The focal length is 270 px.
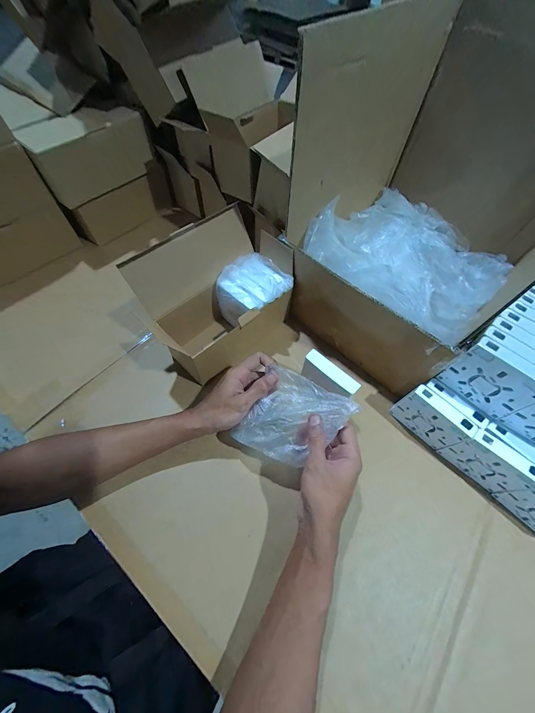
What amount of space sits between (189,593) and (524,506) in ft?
1.455

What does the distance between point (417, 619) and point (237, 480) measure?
0.882 feet

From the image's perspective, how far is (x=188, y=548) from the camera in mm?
345

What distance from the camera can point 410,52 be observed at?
33.3 cm

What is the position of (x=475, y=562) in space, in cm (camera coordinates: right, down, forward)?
(27.1, 26.9, 35.6)

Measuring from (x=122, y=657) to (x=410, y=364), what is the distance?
19.51 inches

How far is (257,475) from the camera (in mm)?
394

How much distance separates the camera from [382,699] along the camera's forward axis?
29.0cm

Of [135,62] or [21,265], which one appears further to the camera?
[21,265]

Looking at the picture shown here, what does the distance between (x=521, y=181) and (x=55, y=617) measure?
83.6 centimetres

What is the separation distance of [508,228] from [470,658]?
1.984 ft

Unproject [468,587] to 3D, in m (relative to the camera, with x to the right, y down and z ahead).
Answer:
(0.253, 0.290, 0.342)

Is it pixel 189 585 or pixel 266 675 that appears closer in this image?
pixel 266 675

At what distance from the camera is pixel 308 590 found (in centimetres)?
27.3

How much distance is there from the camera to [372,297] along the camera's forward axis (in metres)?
0.374

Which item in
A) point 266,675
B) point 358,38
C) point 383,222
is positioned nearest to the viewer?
point 266,675

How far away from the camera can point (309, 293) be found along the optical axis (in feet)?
1.526

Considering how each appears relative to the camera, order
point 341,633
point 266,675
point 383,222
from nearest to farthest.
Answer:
point 266,675
point 341,633
point 383,222

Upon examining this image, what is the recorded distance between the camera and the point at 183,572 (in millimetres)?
332

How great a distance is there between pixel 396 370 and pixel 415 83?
0.404m

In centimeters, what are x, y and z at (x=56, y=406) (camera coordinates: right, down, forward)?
(-33.0, 7.8, 42.5)

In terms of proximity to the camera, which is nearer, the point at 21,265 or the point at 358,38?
the point at 358,38

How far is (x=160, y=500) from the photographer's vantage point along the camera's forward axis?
1.212 ft
